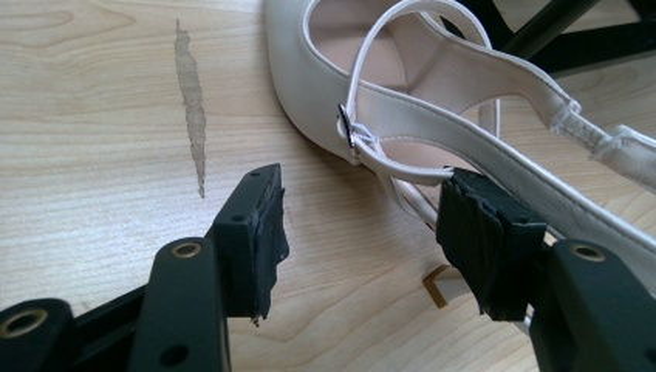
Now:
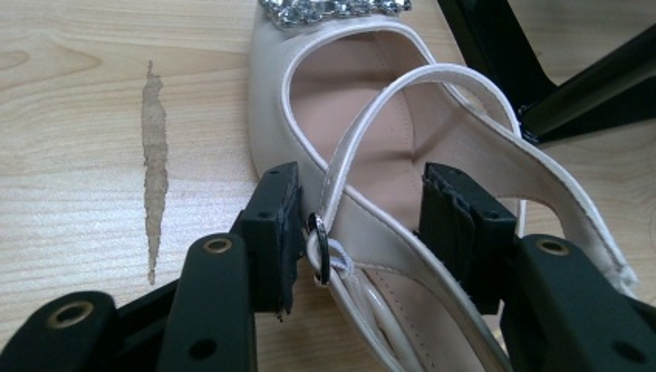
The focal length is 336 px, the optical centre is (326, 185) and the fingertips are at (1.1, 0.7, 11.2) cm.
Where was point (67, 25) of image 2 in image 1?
out of view
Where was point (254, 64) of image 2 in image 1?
[271, 15]
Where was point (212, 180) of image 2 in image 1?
[243, 115]
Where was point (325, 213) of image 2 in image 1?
[348, 101]
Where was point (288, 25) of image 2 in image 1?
out of view
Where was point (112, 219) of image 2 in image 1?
[163, 147]
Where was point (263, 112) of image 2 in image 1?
[285, 52]
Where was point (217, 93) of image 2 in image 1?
[238, 46]
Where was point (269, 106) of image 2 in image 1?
[291, 44]
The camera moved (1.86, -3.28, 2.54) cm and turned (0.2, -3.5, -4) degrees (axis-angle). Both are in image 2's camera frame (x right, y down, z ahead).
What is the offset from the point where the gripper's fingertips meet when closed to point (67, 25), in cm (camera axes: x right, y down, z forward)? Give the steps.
Same point in image 1: out of view, so can't triangulate
Depth: about 14.1 cm
Right of the camera: about -11.0 cm
Down from the camera: about -6.8 cm
Offset = (right, down, depth) - fingertips = (-11.0, -6.8, 14.1) - (1.1, 0.7, 11.2) = (-12.1, -7.5, 2.9) cm
If I closed now, would that point be between the fingertips? no
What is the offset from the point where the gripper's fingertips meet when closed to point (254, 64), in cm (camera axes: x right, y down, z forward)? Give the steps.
Same point in image 1: (271, 15)
Lens distortion: small
Corrected for the turn = (271, 15) rotated by (-0.2, 3.5, 4) degrees = (304, 15)
Disparity in x = 304 - 254 = 50 px
Pixels from centre = 304 - 326 = -22 px
Depth = (focal length * move right - pixels from centre * move ahead) / disparity = (336 * 1.86 - (-22) * 2.54) / 50 = (624.96 - (-55.88)) / 50 = 680.84 / 50 = 13.6 cm
Right of the camera = (x - centre x) * depth / focal length = (254 - 326) * 13.6 / 336 = -2.9 cm
Down from the camera = (y - centre y) * depth / focal length = (64 - 185) * 13.6 / 336 = -4.9 cm
Offset = (right, down, depth) - fingertips = (-2.9, -4.9, 13.6) - (1.1, 0.7, 11.2) = (-4.0, -5.6, 2.4) cm
If I closed now, would that point be between the fingertips? no
